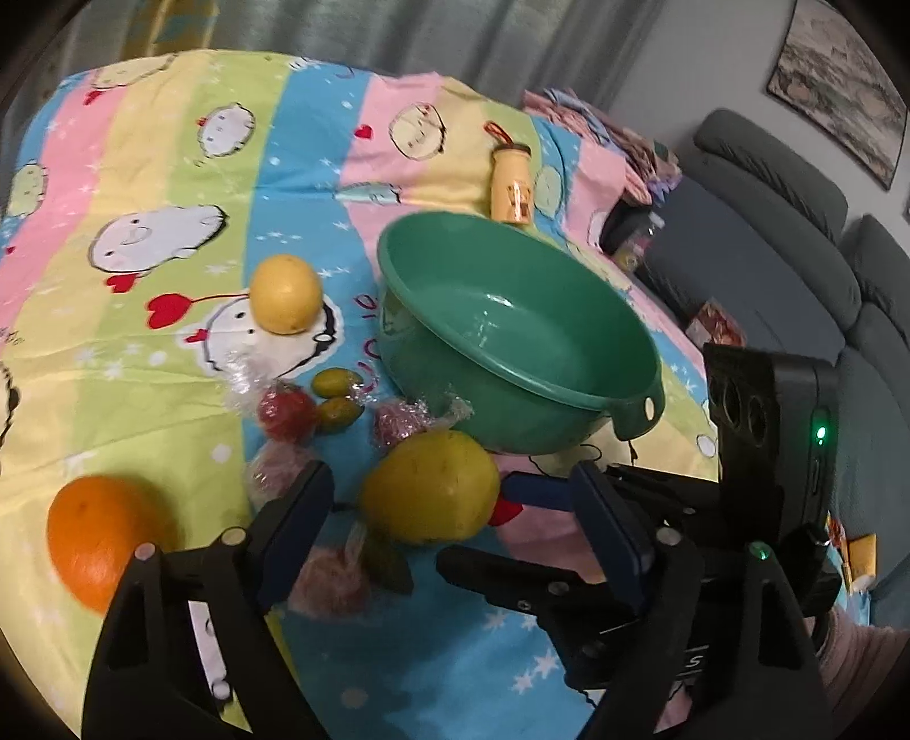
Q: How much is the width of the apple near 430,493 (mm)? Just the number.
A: 63
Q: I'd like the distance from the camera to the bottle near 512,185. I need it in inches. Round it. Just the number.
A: 19
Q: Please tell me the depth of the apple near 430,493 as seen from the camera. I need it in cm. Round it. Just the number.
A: 13
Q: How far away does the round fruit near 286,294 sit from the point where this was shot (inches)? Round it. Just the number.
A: 8
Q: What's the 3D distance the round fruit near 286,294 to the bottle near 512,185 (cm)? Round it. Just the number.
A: 42
